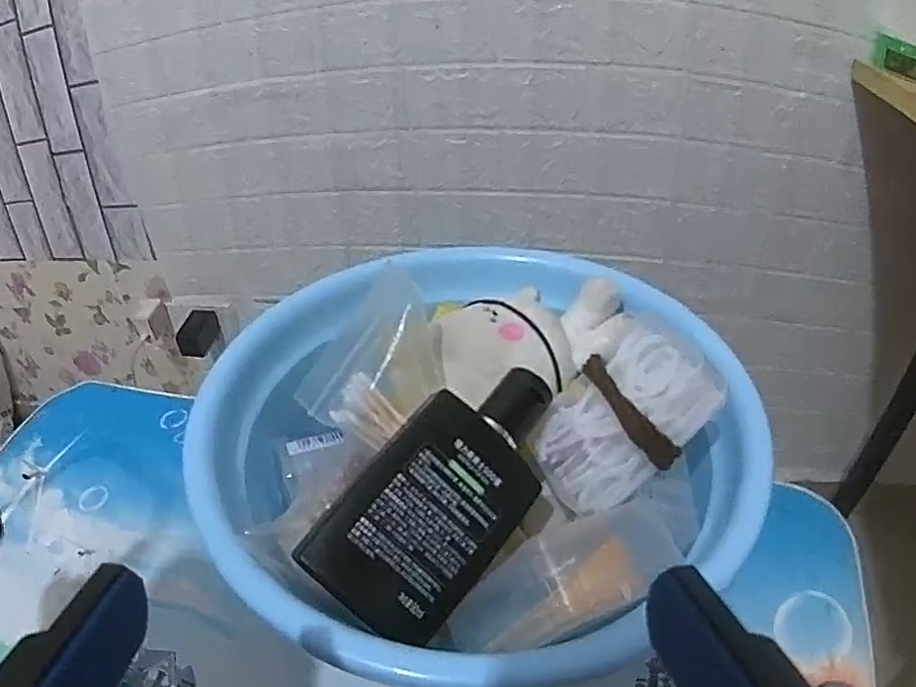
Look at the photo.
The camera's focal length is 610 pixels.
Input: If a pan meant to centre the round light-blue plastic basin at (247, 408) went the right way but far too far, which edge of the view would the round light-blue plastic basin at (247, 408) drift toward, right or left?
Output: Right
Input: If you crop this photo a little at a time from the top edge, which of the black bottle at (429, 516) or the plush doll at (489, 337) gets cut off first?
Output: The plush doll
